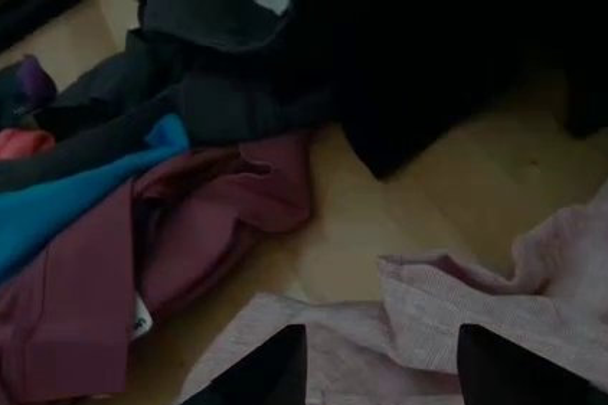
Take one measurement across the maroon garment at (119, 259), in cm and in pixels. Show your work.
Actual size ≈ 6.8 cm
Edges: (83, 216), (165, 315)
Apparent size = sqrt((165 - 83)^2 + (315 - 216)^2) = 129 px
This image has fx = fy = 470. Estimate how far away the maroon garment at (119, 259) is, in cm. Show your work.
Distance from the camera = focal length * actual size / apparent size = 470 * 6.8 / 129 = 24.8 cm
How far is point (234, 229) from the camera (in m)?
0.257
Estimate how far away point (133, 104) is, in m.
0.341
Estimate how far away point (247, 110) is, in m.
0.285
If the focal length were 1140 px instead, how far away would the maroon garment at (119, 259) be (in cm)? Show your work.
Distance from the camera = focal length * actual size / apparent size = 1140 * 6.8 / 129 = 60.1 cm
